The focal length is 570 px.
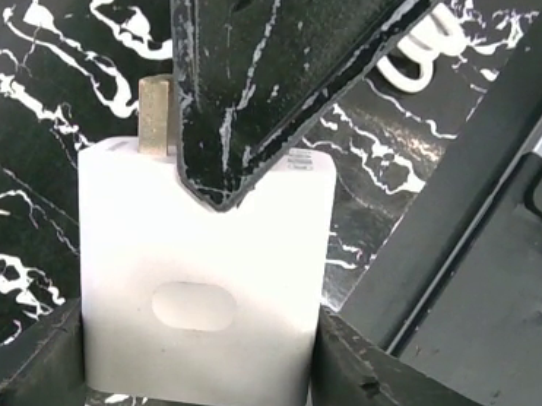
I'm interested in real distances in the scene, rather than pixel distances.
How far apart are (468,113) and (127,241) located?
300 mm

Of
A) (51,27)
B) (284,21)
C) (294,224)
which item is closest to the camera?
(284,21)

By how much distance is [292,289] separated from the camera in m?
0.121

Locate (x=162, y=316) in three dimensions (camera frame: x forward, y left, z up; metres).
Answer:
(0.122, 0.024, -0.025)

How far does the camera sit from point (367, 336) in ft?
1.129

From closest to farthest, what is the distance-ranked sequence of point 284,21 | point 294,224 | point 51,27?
1. point 284,21
2. point 294,224
3. point 51,27

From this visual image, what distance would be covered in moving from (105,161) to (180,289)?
0.031 m

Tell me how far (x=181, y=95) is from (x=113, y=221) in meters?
0.032

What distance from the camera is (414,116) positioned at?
365mm

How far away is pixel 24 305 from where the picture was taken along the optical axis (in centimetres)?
31.9

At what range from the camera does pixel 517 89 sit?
0.377 m

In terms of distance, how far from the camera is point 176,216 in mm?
116

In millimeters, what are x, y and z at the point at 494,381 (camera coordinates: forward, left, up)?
(341, -131, -106)

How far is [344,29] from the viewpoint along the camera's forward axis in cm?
9.5

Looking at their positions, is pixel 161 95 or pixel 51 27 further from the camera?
pixel 51 27

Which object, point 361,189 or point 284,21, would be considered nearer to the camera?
point 284,21

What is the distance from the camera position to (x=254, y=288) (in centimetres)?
12.0

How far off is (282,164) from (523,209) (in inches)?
11.19

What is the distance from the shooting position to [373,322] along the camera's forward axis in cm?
34.5

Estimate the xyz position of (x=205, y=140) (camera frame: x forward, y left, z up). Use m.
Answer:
(0.104, 0.012, 0.011)

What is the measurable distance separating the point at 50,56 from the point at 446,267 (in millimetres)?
275

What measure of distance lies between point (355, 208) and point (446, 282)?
0.070 meters
